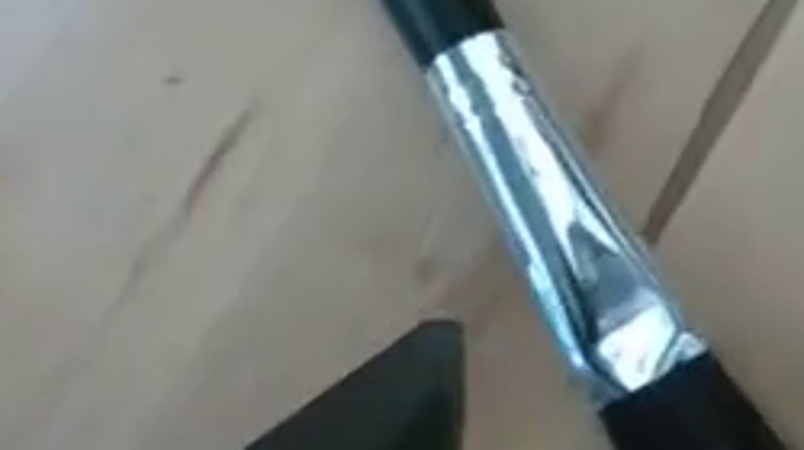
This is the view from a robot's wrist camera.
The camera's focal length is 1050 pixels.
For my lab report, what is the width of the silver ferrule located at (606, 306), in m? A gripper closing on the silver ferrule located at (606, 306) needs an opening of about 0.012 m.
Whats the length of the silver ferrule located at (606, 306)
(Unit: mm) Measured end to end, the silver ferrule located at (606, 306) is approximately 46 mm.
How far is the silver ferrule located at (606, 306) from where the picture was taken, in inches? From where the picture was taken, the silver ferrule located at (606, 306) is about 4.7 in away.
